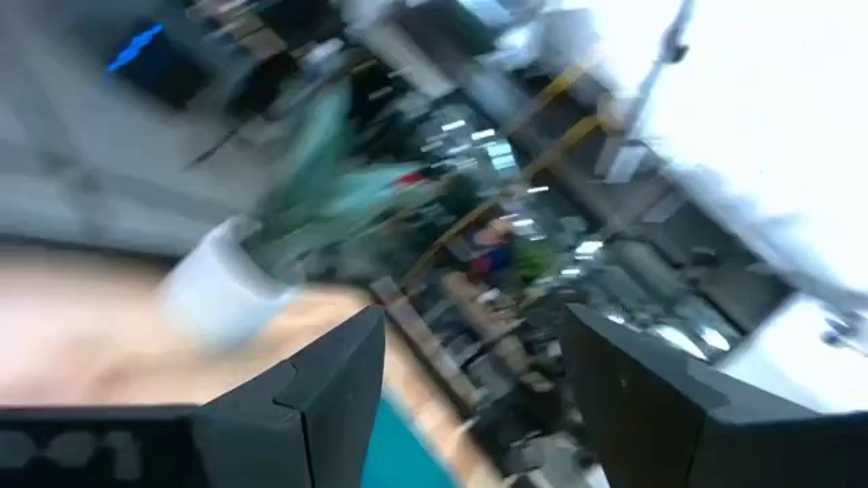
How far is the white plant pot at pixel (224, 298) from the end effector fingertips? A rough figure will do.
Approximately 33 centimetres.

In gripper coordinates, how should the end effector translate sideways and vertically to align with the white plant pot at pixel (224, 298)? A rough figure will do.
19 centimetres left; 11 centimetres down.

